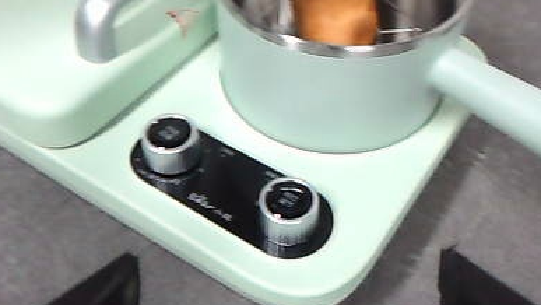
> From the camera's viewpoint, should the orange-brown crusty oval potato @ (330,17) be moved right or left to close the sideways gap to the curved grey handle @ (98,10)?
left
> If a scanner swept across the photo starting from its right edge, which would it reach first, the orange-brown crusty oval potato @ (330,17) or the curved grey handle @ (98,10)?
the orange-brown crusty oval potato
